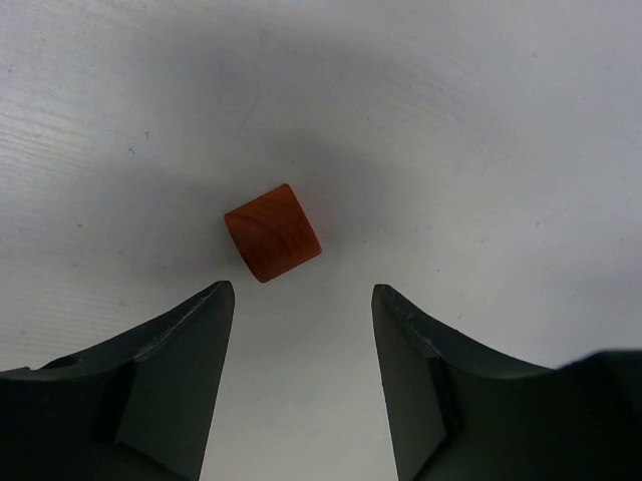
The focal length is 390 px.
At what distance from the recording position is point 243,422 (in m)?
0.223

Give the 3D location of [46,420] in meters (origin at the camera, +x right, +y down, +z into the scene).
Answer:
(-0.036, 0.023, 0.052)

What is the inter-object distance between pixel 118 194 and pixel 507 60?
0.543 ft

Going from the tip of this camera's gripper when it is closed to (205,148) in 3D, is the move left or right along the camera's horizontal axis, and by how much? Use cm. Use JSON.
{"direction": "left", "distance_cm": 3.6}

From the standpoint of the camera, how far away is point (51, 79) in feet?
0.400

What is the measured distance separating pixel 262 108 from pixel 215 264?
0.068 m

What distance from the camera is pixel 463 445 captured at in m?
0.063

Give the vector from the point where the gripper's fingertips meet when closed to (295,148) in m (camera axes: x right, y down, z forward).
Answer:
(-0.003, -0.056, 0.006)

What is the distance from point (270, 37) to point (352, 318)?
0.449ft

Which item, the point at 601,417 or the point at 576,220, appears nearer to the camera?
the point at 601,417

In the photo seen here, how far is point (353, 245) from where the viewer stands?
0.185 meters

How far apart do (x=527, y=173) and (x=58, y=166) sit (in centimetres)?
20.5

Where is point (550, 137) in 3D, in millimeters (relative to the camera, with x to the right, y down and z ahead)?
(114, -53, 189)

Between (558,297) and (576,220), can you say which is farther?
(558,297)

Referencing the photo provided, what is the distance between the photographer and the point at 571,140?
0.635ft

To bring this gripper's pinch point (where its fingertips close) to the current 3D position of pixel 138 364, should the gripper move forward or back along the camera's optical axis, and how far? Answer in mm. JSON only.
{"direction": "back", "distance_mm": 75}

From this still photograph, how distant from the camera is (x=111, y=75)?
0.413ft

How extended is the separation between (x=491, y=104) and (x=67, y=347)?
0.213 metres

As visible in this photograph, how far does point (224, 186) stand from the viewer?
15.4cm

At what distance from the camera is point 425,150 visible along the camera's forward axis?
0.173 m

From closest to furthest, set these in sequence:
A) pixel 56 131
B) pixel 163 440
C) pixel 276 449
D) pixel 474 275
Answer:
pixel 163 440, pixel 56 131, pixel 474 275, pixel 276 449

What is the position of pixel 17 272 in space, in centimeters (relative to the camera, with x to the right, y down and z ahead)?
(-11.3, 1.0, 14.7)

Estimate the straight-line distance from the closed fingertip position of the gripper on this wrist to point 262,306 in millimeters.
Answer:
45

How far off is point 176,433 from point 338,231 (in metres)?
0.110

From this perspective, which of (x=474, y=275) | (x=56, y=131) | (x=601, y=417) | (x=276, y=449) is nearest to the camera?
(x=601, y=417)

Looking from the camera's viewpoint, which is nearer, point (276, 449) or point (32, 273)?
point (32, 273)

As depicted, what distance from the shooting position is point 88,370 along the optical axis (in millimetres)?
67
